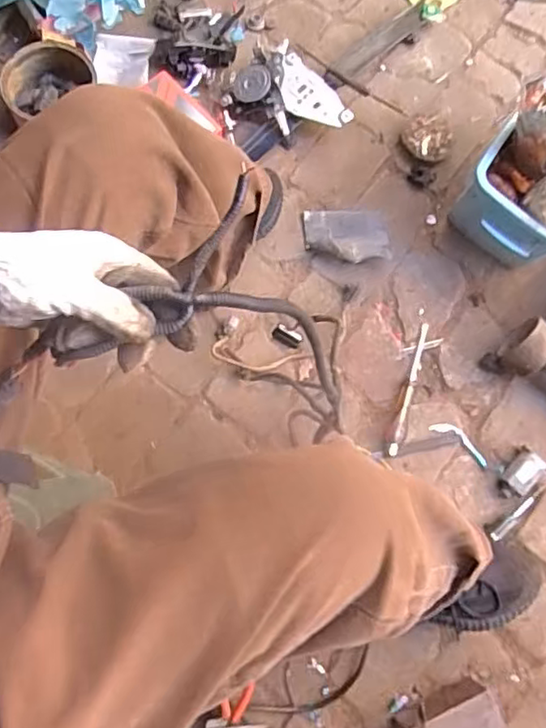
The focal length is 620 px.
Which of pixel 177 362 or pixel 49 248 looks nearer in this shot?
pixel 49 248

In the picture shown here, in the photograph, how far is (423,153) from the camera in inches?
40.86

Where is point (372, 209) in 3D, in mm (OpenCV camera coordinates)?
(165, -269, 1025)

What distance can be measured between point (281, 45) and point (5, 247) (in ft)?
2.741

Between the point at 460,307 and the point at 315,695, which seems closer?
the point at 315,695

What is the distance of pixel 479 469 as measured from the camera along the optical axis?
38.53 inches

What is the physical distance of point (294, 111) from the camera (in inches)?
39.61

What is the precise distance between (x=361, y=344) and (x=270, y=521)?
56.7 centimetres

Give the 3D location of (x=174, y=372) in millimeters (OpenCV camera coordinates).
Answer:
(-150, 3, 927)

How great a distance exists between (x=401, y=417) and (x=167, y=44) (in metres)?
0.731

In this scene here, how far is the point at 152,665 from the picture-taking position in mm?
442

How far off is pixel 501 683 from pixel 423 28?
3.442ft

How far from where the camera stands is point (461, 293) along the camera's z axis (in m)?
1.024

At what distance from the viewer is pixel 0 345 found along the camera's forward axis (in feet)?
1.630

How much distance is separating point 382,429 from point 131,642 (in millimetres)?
597

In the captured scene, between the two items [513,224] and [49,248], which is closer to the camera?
[49,248]

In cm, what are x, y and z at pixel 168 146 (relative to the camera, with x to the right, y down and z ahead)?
(-9.9, -20.7, 54.5)

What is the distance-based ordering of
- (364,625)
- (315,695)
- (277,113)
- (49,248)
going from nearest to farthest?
(49,248), (364,625), (315,695), (277,113)

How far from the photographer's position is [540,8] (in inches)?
45.37

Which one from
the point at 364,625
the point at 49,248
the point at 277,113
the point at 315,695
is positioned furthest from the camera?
the point at 277,113

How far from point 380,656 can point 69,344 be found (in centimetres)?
69.9

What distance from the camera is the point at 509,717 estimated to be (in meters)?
0.936

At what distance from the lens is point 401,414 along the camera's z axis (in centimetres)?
97.1
